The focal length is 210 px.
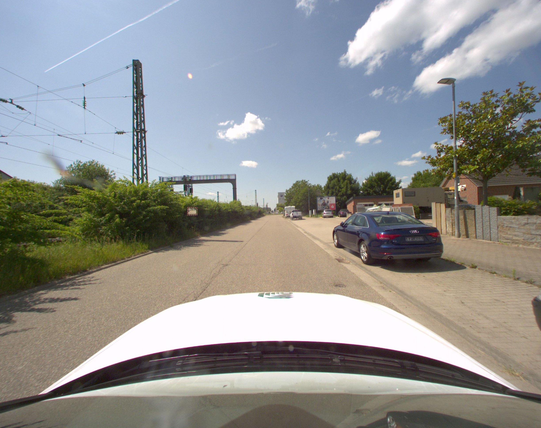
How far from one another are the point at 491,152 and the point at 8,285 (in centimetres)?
1536

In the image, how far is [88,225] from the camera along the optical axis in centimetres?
804

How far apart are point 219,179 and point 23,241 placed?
4078cm

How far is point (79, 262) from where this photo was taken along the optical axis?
5559 millimetres

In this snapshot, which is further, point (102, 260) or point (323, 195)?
point (323, 195)

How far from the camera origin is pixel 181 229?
11608mm

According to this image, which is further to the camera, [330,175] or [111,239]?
[330,175]

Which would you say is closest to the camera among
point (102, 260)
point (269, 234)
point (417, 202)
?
point (102, 260)

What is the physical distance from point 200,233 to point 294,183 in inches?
2009

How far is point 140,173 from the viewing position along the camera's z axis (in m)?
13.0

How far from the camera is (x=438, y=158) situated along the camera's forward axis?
32.0ft

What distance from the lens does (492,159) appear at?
315 inches

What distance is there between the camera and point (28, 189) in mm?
4339

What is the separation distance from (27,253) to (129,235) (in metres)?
3.81

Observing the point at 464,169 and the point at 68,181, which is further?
the point at 68,181

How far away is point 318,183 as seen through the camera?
5856 centimetres

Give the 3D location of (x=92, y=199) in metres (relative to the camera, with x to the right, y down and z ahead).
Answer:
(-7.37, -0.58, 8.91)

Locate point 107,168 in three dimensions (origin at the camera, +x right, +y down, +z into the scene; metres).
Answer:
(-29.22, -8.00, 38.35)

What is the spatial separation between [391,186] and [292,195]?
24.7m

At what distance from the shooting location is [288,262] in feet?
21.0

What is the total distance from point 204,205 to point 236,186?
30.4 metres

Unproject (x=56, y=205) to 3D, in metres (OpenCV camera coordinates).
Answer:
(-5.26, -0.21, 5.31)

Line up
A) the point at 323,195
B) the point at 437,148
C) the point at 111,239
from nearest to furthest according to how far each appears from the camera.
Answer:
1. the point at 111,239
2. the point at 437,148
3. the point at 323,195
